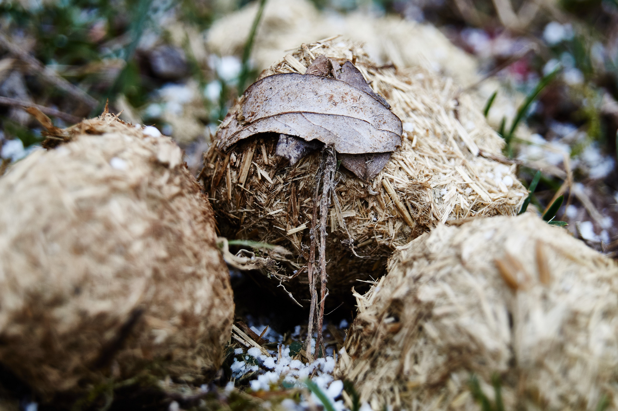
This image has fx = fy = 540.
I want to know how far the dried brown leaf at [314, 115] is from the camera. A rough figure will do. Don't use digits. Ten centimetres.
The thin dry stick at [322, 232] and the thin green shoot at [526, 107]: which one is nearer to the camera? The thin dry stick.
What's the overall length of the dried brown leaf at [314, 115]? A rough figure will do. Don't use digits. Three centimetres.
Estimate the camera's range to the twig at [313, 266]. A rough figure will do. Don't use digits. Ten centimetres.
